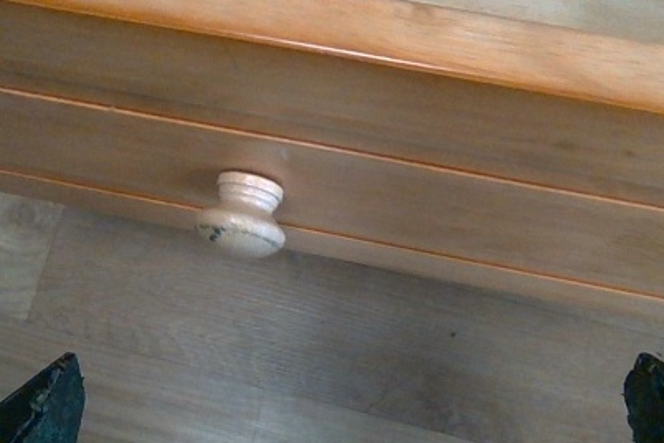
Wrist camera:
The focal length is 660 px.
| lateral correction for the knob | left |
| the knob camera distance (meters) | 0.169 |
